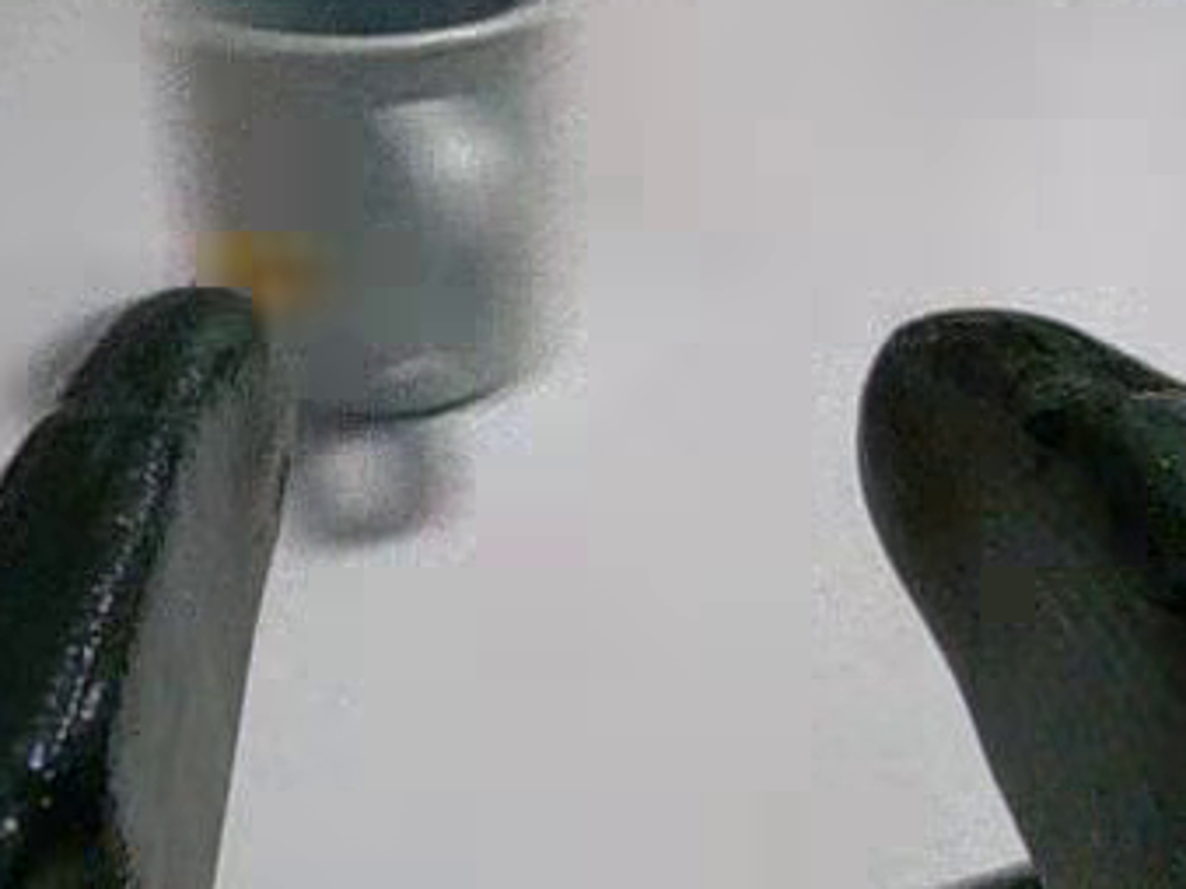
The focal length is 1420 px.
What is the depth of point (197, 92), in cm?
27.3
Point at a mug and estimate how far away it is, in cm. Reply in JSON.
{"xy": [376, 162], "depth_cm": 26.7}
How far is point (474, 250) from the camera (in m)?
0.29
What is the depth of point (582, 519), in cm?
27.0
